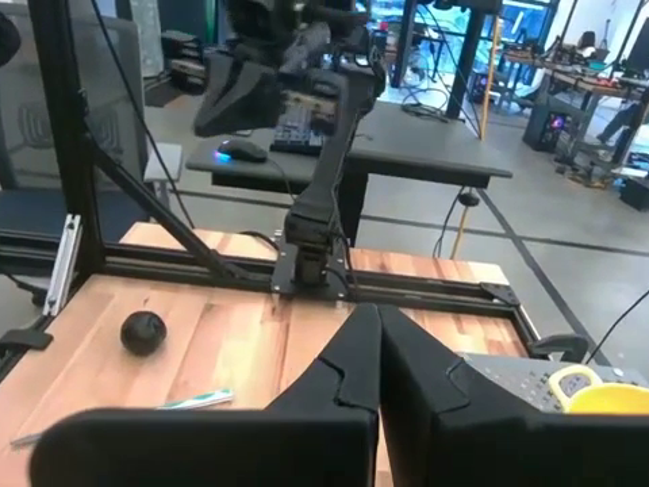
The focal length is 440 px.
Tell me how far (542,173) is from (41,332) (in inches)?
182.97

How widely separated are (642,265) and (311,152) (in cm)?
283.9

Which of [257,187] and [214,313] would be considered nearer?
[214,313]

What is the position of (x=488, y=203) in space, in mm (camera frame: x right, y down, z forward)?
(1336, -323, 3509)

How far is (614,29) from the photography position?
463.4cm

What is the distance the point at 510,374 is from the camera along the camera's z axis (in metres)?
0.435

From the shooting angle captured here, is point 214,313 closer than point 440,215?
Yes

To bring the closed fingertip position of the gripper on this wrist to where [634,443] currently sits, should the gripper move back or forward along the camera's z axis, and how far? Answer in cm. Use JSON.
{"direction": "back", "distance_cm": 7.5}

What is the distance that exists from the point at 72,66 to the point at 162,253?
0.323 m

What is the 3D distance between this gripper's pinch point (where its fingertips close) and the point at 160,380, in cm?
53.7

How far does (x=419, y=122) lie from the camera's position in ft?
4.369

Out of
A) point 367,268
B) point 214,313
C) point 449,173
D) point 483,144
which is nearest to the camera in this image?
point 214,313

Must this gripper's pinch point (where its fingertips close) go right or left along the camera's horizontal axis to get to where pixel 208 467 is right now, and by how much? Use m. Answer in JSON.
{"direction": "left", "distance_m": 0.024}

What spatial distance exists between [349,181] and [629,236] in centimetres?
321.4

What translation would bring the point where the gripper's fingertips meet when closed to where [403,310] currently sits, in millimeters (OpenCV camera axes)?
(124, 97, 650)

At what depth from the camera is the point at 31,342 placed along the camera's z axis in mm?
588

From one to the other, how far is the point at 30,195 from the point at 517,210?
10.487ft

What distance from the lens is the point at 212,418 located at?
1.36 inches

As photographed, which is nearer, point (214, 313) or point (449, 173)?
point (214, 313)

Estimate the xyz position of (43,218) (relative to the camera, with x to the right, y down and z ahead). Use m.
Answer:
(-0.874, -0.078, 1.392)

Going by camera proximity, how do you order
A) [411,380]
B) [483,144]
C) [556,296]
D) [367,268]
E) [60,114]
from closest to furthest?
[411,380] → [60,114] → [367,268] → [483,144] → [556,296]

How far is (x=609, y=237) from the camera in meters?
3.231

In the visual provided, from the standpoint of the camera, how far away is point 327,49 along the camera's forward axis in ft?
1.509

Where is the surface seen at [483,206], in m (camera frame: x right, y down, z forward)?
(1.272, -0.297, 3.455)

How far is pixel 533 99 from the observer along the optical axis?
550.4cm

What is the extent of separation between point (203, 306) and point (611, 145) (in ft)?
16.433

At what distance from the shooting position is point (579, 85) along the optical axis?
173.88 inches
